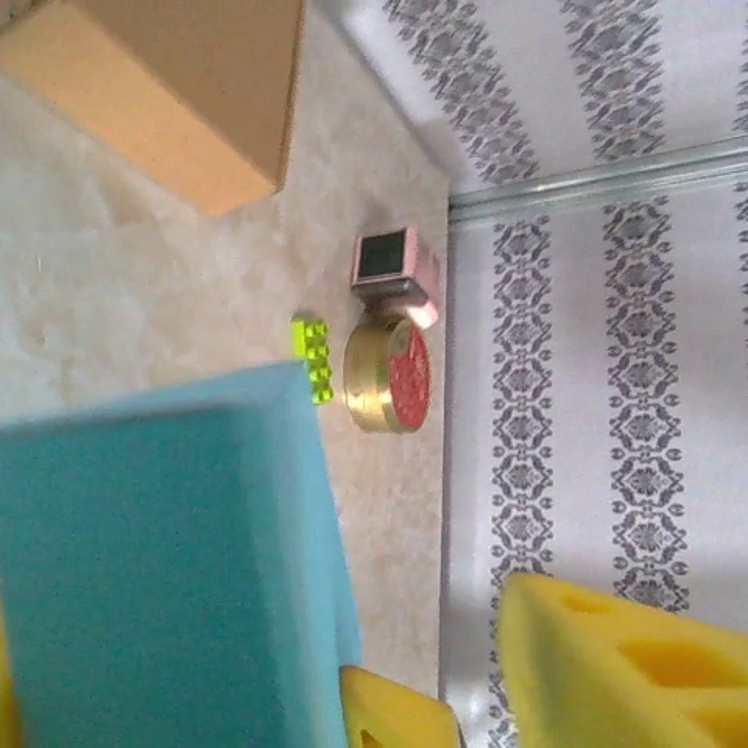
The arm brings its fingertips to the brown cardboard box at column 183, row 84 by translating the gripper 5.7 centimetres left, 7.0 centimetres up and 23.7 centimetres forward.
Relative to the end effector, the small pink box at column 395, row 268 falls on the right.
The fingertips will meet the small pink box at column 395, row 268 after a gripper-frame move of 7.1 centimetres right, 6.7 centimetres down and 42.0 centimetres forward.
